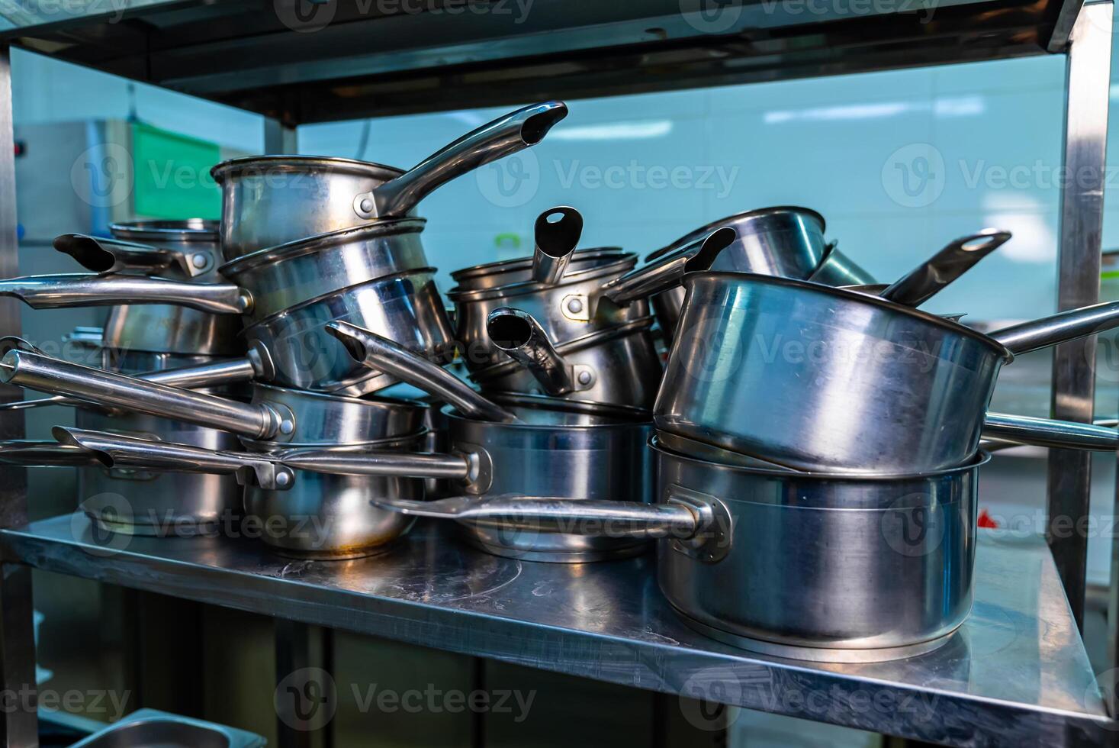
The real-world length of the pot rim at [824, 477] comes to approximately 19.6 cm.
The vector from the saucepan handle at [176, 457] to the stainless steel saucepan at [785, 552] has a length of 41.6 cm.
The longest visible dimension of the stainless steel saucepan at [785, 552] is 35.8 cm.
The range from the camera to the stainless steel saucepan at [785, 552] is 58.7 cm.
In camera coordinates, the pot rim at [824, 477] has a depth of 57.5 cm.
